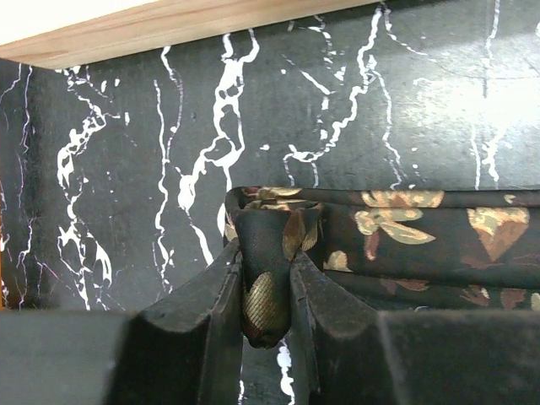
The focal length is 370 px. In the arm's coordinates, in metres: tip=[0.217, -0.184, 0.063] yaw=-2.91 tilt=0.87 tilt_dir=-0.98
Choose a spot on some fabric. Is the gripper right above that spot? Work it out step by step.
Fabric: pixel (517, 249)
Going straight down, the gripper lands at: (300, 233)
Error right in the image ~ 0.094 m
Error up in the image ~ 0.001 m
Image right, in the arm's axes = (cos(yaw), sin(yaw)) = (cos(-2.91), sin(-2.91)) = (-0.973, -0.230)
Image up, in the arm's axes = (-sin(yaw), cos(yaw)) = (0.230, -0.973)
Move = error right * image right + error up * image up = 0.094 * (-0.973, -0.230) + 0.001 * (0.230, -0.973) = (-0.091, -0.023) m
New position = tip + move = (0.217, -0.184) + (-0.091, -0.023) = (0.126, -0.207) m
Distance to move = sqrt((-0.091)**2 + (-0.023)**2) = 0.094 m
Lined up (within 0.02 m)? 0.094 >= 0.02, so no
